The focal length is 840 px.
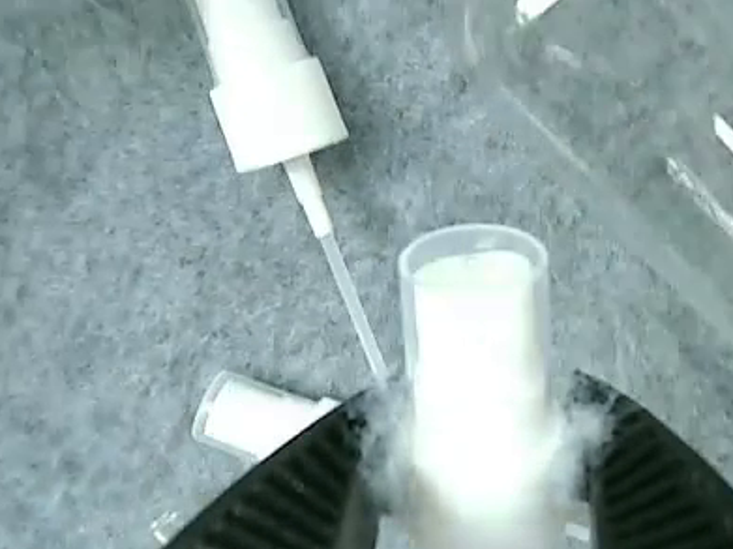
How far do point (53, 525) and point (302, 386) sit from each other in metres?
0.082

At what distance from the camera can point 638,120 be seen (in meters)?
0.169

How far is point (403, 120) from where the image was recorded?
17.8 centimetres

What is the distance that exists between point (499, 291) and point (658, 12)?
0.280 feet

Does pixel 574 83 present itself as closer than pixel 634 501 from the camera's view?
No

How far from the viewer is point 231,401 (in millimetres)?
196

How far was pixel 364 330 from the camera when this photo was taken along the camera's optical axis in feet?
0.648

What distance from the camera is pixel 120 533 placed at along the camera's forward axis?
0.757 feet

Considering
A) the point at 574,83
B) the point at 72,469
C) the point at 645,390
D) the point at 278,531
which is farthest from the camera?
the point at 72,469

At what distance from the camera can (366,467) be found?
4.59 inches

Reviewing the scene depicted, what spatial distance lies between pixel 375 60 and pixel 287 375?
77 millimetres

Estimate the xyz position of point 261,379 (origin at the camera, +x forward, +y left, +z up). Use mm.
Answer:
(206, 25, -25)

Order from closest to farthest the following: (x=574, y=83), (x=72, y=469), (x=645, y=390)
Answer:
1. (x=574, y=83)
2. (x=645, y=390)
3. (x=72, y=469)

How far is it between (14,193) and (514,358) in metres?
0.136

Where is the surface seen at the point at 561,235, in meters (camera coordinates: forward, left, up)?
(0.181, -0.042, 0.009)

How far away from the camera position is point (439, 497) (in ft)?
0.389

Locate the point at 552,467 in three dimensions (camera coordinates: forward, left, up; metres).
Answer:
(0.116, -0.026, -0.027)

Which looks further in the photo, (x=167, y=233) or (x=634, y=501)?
(x=167, y=233)

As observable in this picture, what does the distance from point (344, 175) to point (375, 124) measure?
1.3 centimetres

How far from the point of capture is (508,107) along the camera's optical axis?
0.173 meters

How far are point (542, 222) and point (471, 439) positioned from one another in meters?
0.077

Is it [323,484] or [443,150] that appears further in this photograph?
[443,150]

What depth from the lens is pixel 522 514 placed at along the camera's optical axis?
0.116 m
